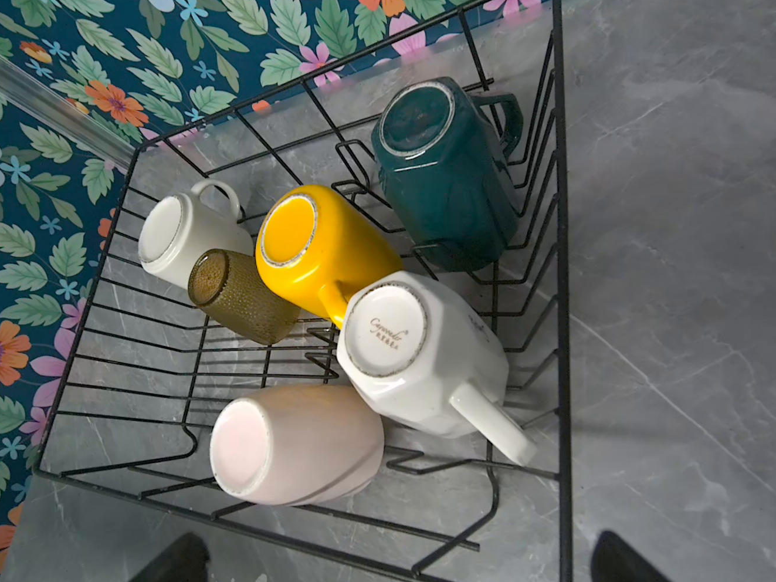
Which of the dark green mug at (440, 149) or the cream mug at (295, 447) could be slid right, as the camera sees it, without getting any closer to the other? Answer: the dark green mug
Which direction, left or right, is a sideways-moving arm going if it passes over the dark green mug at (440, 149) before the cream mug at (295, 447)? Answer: left
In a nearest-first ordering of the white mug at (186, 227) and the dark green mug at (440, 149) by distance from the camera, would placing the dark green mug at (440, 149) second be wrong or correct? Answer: wrong
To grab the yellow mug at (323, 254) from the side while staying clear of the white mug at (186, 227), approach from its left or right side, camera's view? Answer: right
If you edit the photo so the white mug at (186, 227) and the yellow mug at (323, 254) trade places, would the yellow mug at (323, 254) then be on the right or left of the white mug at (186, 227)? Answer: left
